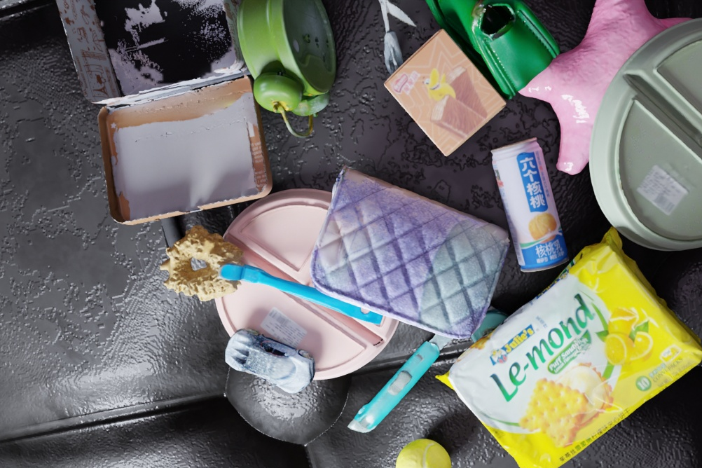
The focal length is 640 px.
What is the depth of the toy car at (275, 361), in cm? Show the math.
Edges: (228, 342), (312, 379)
Actual span ≈ 10.5 cm
Span in the image = √((312 - 228)² + (379 - 342)²) = 92 px
Depth = focal length · actual span / span in the image = 640 · 10.5 / 92 = 73.0 cm
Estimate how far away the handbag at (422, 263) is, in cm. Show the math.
Edges: (323, 226), (495, 290)
Actual span ≈ 19.3 cm
Span in the image = √((495 - 323)² + (290 - 226)²) = 184 px
Depth = focal length · actual span / span in the image = 640 · 19.3 / 184 = 67.1 cm
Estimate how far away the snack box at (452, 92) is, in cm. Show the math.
Edges: (411, 55), (477, 131)
Actual span ≈ 10.2 cm
Span in the image = √((477 - 411)² + (131 - 55)²) = 101 px
Depth = focal length · actual span / span in the image = 640 · 10.2 / 101 = 64.6 cm
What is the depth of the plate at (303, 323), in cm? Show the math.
Edges: (254, 203), (344, 375)
Actual span ≈ 22.4 cm
Span in the image = √((344 - 254)² + (375 - 203)²) = 194 px
Depth = focal length · actual span / span in the image = 640 · 22.4 / 194 = 73.9 cm
